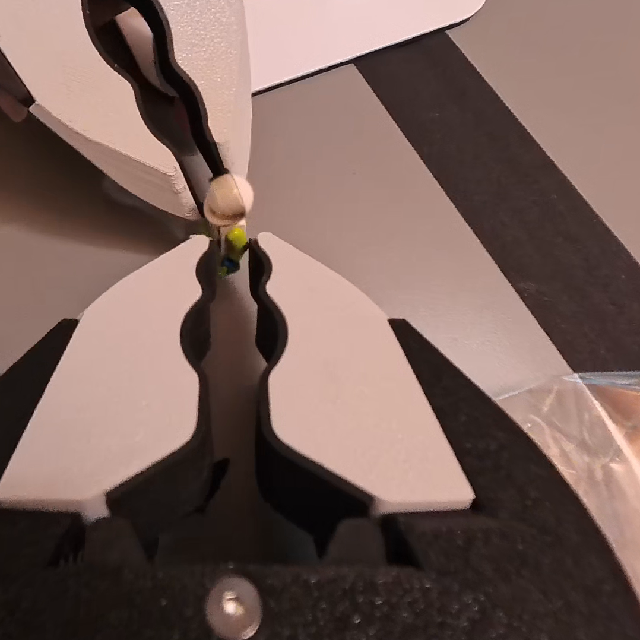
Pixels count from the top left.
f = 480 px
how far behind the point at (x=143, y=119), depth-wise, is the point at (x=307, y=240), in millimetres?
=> 51
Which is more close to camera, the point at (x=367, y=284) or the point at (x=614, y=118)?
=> point at (x=367, y=284)
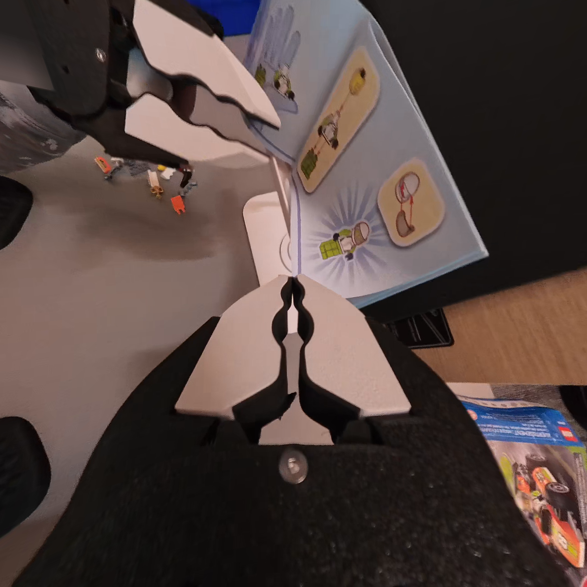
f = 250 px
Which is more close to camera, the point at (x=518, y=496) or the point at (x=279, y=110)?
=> point at (x=279, y=110)
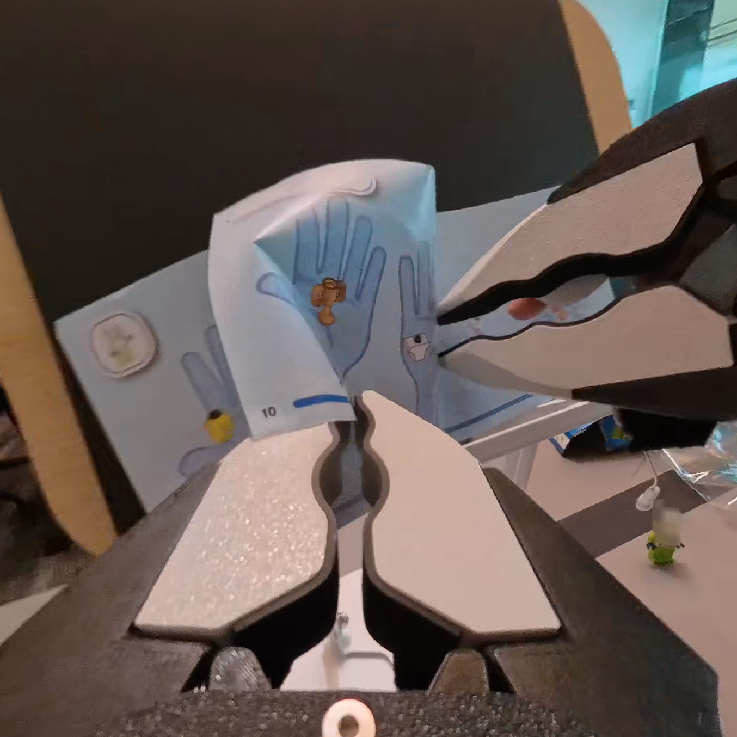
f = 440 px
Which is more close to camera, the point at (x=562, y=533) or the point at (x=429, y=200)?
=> point at (x=562, y=533)
